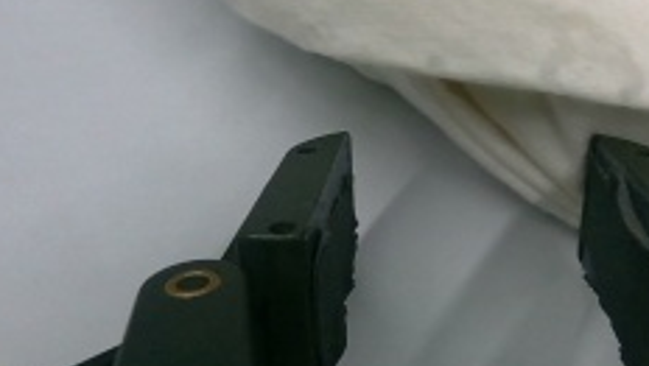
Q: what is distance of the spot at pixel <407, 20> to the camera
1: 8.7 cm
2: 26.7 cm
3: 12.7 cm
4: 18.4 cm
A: 1
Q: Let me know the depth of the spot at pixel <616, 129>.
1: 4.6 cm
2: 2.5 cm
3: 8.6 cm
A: 3
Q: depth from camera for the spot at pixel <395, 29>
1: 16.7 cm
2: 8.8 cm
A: 2
